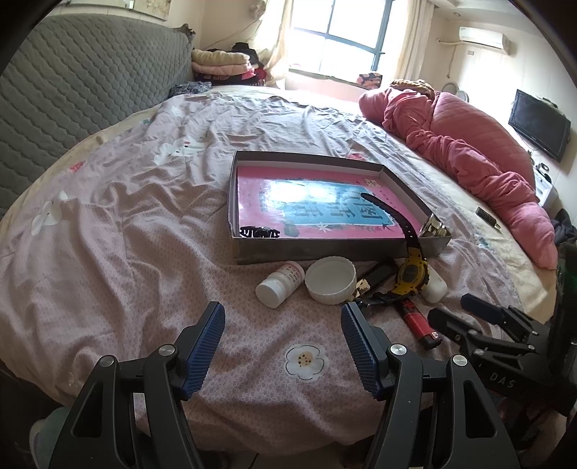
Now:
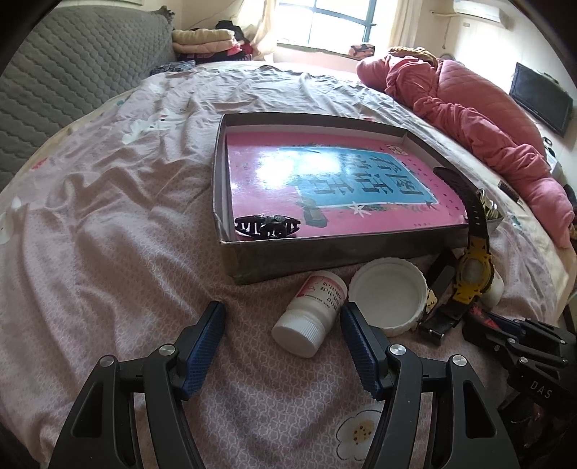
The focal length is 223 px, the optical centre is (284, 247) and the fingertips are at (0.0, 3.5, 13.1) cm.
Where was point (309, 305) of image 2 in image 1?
[279, 277]
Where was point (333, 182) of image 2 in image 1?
[309, 208]
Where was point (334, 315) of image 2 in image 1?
[293, 285]
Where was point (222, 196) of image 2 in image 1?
[233, 213]
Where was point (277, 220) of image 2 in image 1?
[265, 229]
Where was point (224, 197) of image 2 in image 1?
[234, 214]
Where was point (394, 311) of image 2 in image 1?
[332, 286]
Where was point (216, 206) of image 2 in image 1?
[230, 218]
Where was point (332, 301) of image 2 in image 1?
[292, 276]
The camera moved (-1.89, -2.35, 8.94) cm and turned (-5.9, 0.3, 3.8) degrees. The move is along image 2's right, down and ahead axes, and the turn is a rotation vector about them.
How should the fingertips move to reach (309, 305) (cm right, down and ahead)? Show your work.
Same point in image 1: (279, 277)
Lens distortion: small
Corrected for the turn = (279, 277) rotated by (5.9, -0.3, -3.8) degrees = (279, 254)
Disparity in y = 254 - 305 = -51 px
Pixels from centre = 254 - 247 = 7 px
Depth = (focal length * move down - pixels from centre * move ahead) / disparity = (223 * (-2.35) - 7 * 8.94) / (-51) = (-524.05 - 62.58) / (-51) = -586.63 / (-51) = 11.5 cm
Right of the camera = (x - centre x) * depth / focal length = (309 - 284) * 11.5 / 223 = 1.3 cm
Down from the camera = (y - centre y) * depth / focal length = (305 - 247) * 11.5 / 223 = 3.0 cm
From the fingertips = (right, down, depth) - fingertips = (1.3, 3.0, 11.5) - (0.0, 3.5, 13.1) = (1.3, -0.5, -1.6) cm
Would the fingertips close on that exact spot? yes
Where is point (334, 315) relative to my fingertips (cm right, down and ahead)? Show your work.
Same point in image 1: (293, 285)
Lens distortion: small
Corrected for the turn = (293, 285) rotated by (5.9, -0.3, -3.8) degrees = (293, 261)
Disparity in y = 261 - 315 = -54 px
Pixels from centre = 261 - 247 = 14 px
Depth = (focal length * move down - pixels from centre * move ahead) / disparity = (223 * (-2.35) - 14 * 8.94) / (-54) = (-524.05 - 125.16) / (-54) = -649.21 / (-54) = 12.0 cm
Right of the camera ≈ 2.8 cm
Down from the camera ≈ 3.9 cm
From the fingertips = (right, down, depth) - fingertips = (2.8, 3.9, 12.0) - (0.0, 3.5, 13.1) = (2.8, 0.4, -1.1) cm
Would the fingertips close on that exact spot? maybe
